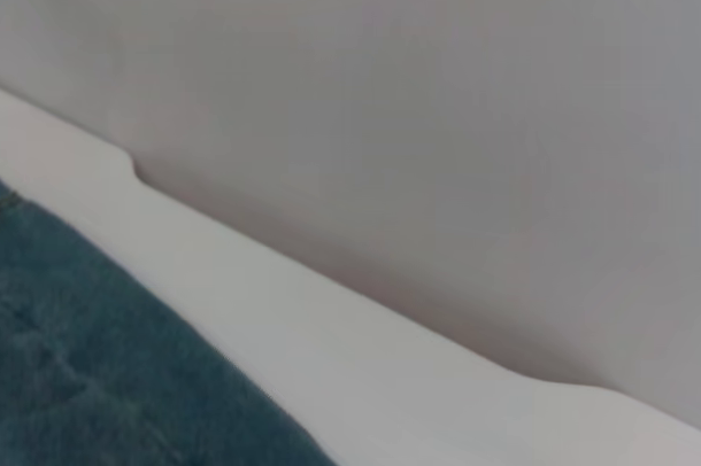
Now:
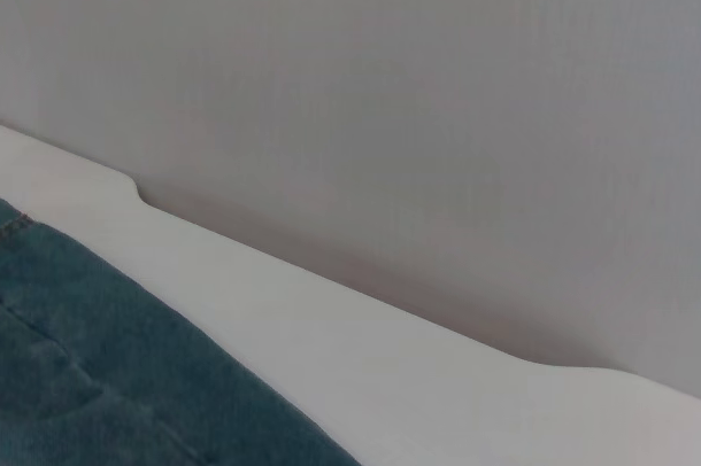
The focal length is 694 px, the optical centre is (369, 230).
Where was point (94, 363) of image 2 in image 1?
[80, 356]
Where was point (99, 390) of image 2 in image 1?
[83, 386]
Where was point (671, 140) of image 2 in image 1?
[689, 162]
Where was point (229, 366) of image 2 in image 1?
[218, 366]
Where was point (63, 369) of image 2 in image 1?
[48, 361]
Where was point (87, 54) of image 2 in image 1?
[85, 26]
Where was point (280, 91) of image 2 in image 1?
[284, 79]
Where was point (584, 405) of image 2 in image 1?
[579, 423]
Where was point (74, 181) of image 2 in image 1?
[66, 156]
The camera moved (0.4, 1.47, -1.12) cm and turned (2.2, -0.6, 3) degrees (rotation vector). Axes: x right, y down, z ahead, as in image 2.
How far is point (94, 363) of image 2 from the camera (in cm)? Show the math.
Match in image 1: (80, 356)
Lens distortion: small
Without the rotation = (80, 356) rotated by (-2.2, 0.6, -3) degrees = (94, 398)
Disparity in y = 398 - 363 = 35 px
Pixels from centre = 398 - 230 = 168 px
Depth = (focal length * move down - pixels from centre * move ahead) / disparity = (694 * 1.47 - 168 * (-1.12)) / 35 = (1020.18 - (-188.16)) / 35 = 1208.34 / 35 = 34.5 cm
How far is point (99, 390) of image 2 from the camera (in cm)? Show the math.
Match in image 1: (83, 386)
Lens distortion: small
Without the rotation = (83, 386) rotated by (-2.2, 0.6, -3) degrees = (98, 428)
Disparity in y = 428 - 390 = 38 px
Pixels from centre = 428 - 230 = 198 px
Depth = (focal length * move down - pixels from centre * move ahead) / disparity = (694 * 1.47 - 198 * (-1.12)) / 38 = (1020.18 - (-221.76)) / 38 = 1241.94 / 38 = 32.7 cm
